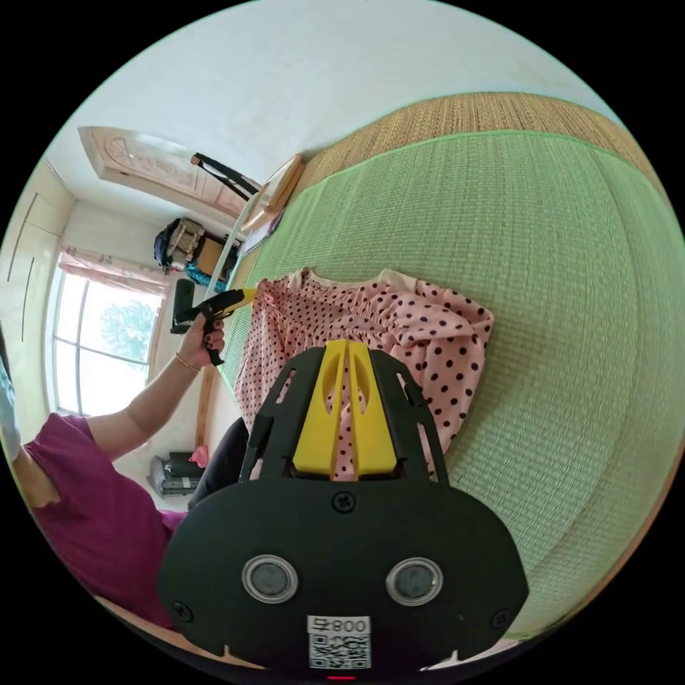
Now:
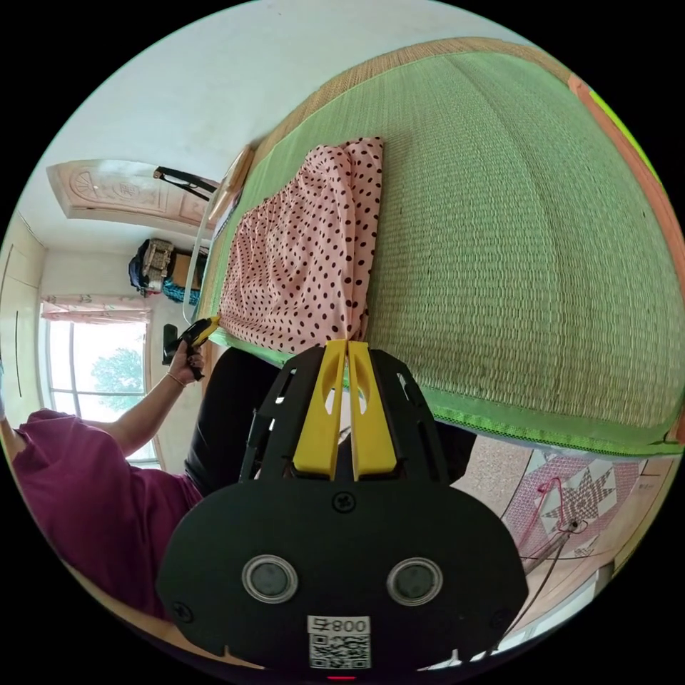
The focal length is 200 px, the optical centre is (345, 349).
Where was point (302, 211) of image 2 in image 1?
hidden
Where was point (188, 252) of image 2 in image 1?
[220, 240]
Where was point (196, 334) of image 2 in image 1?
moved
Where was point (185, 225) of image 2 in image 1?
[220, 213]
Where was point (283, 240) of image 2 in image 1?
hidden
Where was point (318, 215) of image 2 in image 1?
hidden
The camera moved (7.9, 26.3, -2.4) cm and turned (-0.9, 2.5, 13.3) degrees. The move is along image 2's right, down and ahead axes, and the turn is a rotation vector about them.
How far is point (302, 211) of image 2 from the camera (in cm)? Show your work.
Match in image 1: hidden, so can't triangulate
Estimated depth: about 30.8 cm
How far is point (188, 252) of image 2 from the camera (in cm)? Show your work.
Match in image 1: (220, 240)
Lens distortion: too large to triangulate
Estimated depth: about 203.6 cm
